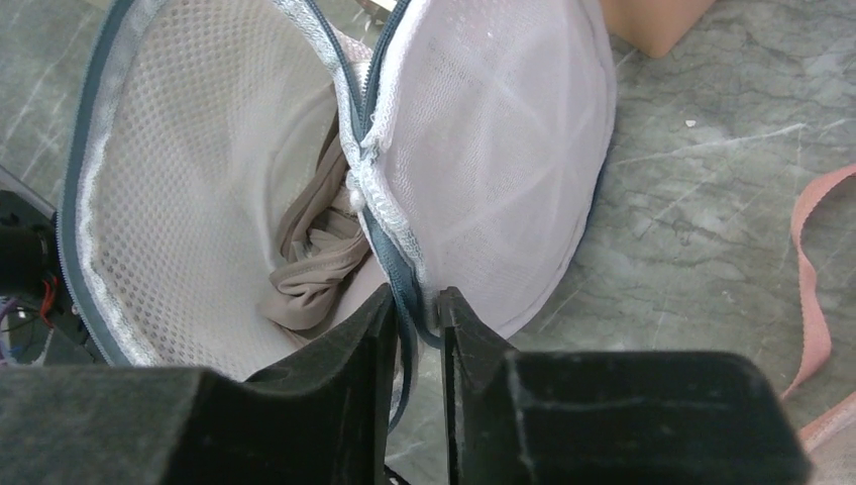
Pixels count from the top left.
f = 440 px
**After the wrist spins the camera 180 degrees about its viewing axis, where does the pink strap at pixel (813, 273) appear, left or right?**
Left

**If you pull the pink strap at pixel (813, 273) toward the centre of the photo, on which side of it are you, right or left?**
Left

